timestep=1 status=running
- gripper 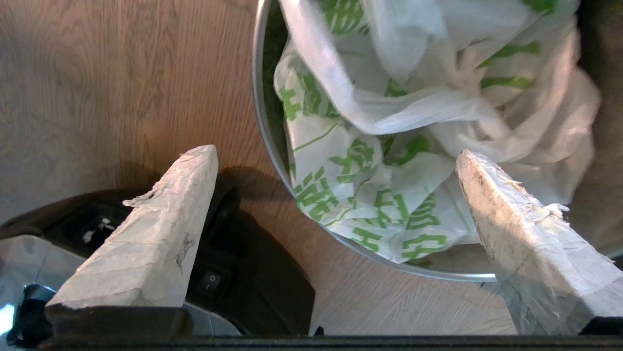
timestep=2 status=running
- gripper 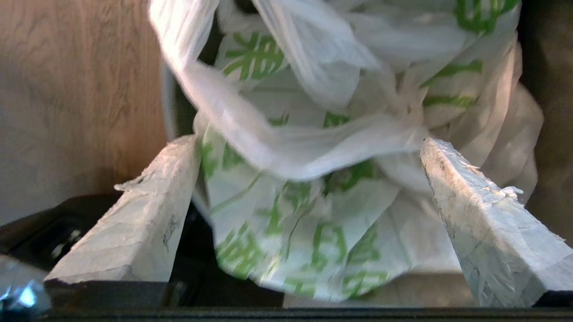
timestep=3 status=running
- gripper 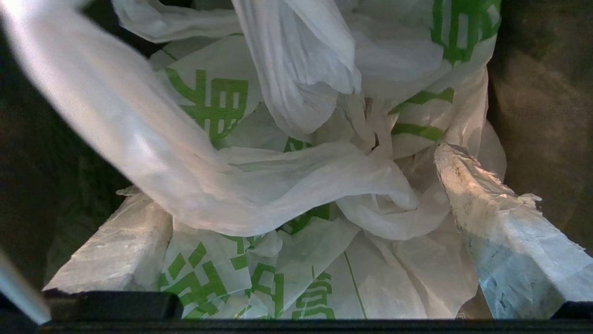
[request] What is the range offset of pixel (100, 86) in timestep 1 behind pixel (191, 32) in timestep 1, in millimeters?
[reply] 73mm
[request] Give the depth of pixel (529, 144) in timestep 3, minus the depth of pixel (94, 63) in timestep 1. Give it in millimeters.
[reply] -351mm
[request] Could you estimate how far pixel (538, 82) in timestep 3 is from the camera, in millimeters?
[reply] 135mm
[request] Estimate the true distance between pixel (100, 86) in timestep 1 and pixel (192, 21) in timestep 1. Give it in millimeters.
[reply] 211mm
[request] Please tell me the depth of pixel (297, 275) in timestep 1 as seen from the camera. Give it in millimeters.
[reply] 602mm
